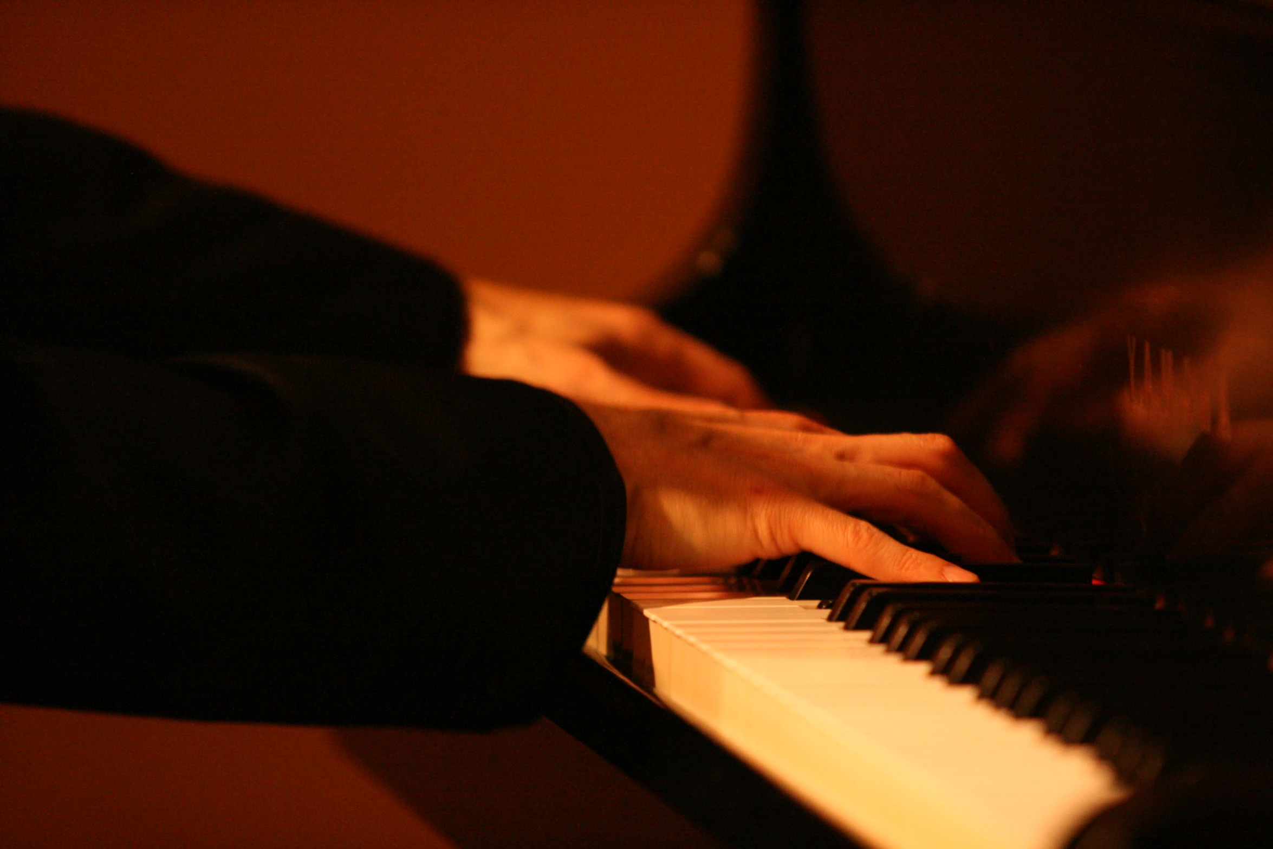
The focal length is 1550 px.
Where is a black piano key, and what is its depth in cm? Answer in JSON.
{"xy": [989, 615], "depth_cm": 47.8}
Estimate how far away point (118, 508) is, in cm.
46.7
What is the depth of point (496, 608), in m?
0.487
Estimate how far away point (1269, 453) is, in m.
0.487
